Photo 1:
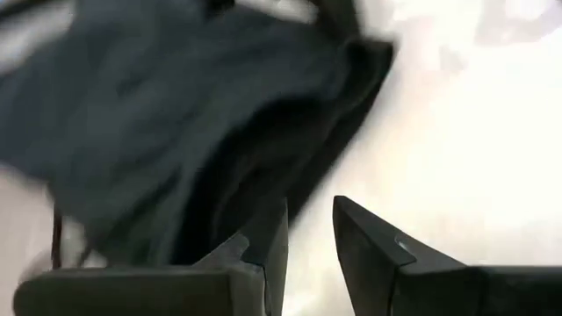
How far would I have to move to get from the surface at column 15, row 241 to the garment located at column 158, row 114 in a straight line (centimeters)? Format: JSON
{"estimate_cm": 16.2}

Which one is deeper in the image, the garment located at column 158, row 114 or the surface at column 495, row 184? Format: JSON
{"estimate": "garment located at column 158, row 114"}

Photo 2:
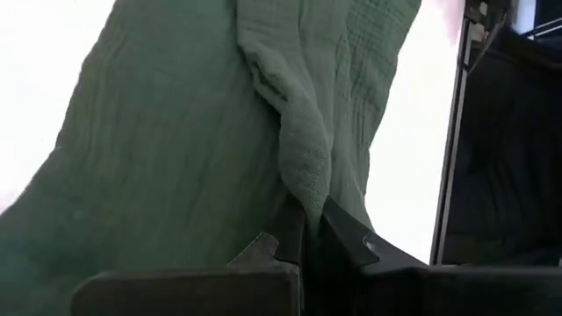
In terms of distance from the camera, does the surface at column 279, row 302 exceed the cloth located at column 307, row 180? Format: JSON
{"estimate": false}

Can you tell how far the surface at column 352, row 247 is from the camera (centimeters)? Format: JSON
{"estimate_cm": 6.5}

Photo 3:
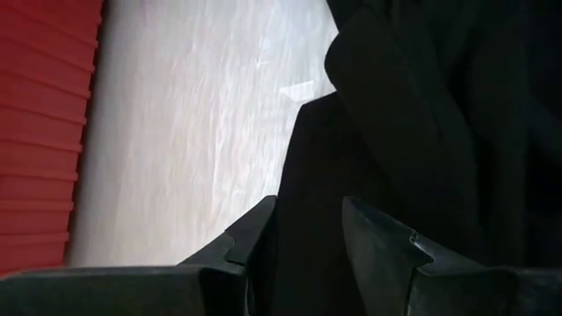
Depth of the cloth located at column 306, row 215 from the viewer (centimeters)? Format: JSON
{"estimate_cm": 18.2}

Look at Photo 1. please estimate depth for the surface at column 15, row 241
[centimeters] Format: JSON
{"estimate_cm": 23.9}

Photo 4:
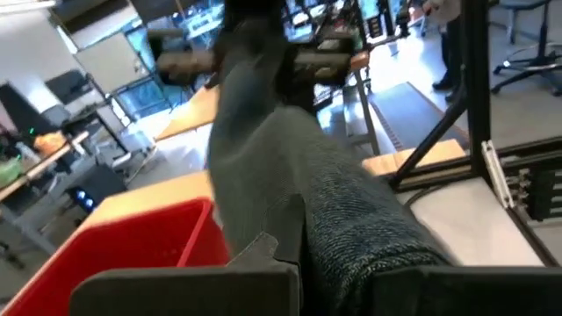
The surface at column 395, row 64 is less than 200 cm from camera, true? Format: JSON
{"estimate": false}

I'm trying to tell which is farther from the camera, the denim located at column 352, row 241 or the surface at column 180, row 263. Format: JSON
{"estimate": "surface at column 180, row 263"}

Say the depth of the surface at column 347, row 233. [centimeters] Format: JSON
{"estimate_cm": 7.3}

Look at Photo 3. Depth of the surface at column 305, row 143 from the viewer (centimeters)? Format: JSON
{"estimate_cm": 19.2}

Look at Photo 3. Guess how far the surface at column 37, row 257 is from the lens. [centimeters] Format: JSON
{"estimate_cm": 27.9}

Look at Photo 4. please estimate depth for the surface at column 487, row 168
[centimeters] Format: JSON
{"estimate_cm": 63.1}

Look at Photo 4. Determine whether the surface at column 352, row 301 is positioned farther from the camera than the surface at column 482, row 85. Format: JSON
{"estimate": false}

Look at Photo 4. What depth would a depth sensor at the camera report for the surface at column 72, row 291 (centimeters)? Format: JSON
{"estimate_cm": 60.8}

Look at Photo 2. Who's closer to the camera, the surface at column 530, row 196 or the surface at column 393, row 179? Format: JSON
{"estimate": "surface at column 393, row 179"}

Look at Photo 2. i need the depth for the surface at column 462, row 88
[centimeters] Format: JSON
{"estimate_cm": 28.8}

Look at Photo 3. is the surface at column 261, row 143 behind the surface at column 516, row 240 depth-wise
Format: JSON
{"estimate": true}

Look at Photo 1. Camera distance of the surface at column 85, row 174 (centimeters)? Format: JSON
{"estimate_cm": 23.2}

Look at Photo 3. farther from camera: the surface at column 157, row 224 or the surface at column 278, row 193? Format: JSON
{"estimate": "surface at column 157, row 224"}

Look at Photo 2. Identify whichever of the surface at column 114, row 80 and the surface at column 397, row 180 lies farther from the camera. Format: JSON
{"estimate": "surface at column 397, row 180"}

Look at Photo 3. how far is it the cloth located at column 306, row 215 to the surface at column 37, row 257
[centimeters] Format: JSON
{"estimate_cm": 28.4}

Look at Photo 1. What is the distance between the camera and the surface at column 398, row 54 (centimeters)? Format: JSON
{"estimate_cm": 23.5}

